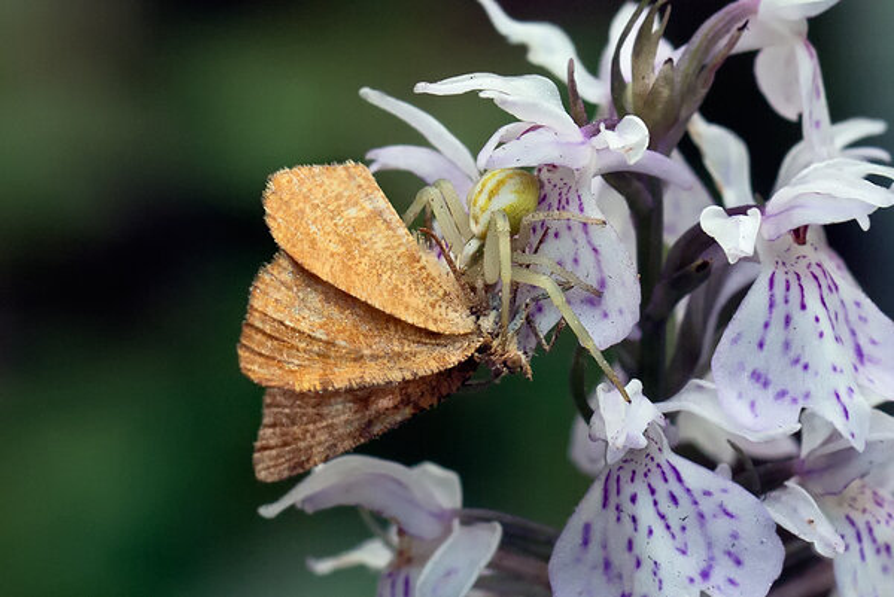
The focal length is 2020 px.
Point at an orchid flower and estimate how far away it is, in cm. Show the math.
Pixel: (546, 235)
Edge pixels: (361, 90), (638, 316)
Size in pixels = √((638 - 361)² + (316 - 90)²) = 357 px
Real size ≈ 1.8 cm
Distance = focal length × real size / size in pixels = 2020 × 1.8 / 357 = 10.2 cm
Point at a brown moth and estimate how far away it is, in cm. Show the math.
Pixel: (352, 320)
Edge pixels: (349, 448), (352, 163)
Size in pixels = √((352 - 349)² + (448 - 163)²) = 285 px
Real size ≈ 1.4 cm
Distance = focal length × real size / size in pixels = 2020 × 1.4 / 285 = 9.9 cm
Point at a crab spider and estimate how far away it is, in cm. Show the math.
Pixel: (505, 243)
Edge pixels: (446, 180), (625, 395)
Size in pixels = √((625 - 446)² + (395 - 180)²) = 280 px
Real size ≈ 1.4 cm
Distance = focal length × real size / size in pixels = 2020 × 1.4 / 280 = 10.1 cm
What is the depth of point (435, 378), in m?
0.100
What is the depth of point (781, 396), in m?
0.100
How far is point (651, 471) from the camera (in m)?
0.103
